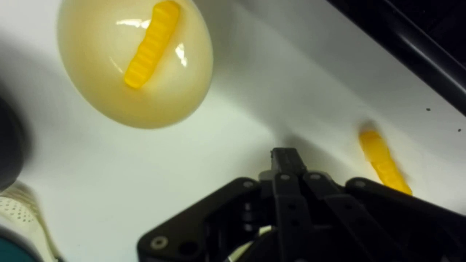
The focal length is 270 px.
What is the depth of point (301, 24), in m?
0.147
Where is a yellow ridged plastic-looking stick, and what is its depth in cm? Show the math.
Location: (153, 43)
Edge pixels: (142, 40), (165, 49)
Span in pixels = √((165 - 142)² + (49 - 40)²) = 25 px
Actual span ≈ 1.3 cm
Distance = focal length × actual span / span in pixels = 270 × 1.3 / 25 = 14.0 cm
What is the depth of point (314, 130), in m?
0.175
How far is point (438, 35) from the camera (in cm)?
14.0
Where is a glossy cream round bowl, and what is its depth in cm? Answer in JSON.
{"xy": [174, 106], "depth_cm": 15.4}
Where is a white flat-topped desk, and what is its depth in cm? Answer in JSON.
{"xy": [164, 174], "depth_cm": 21.1}
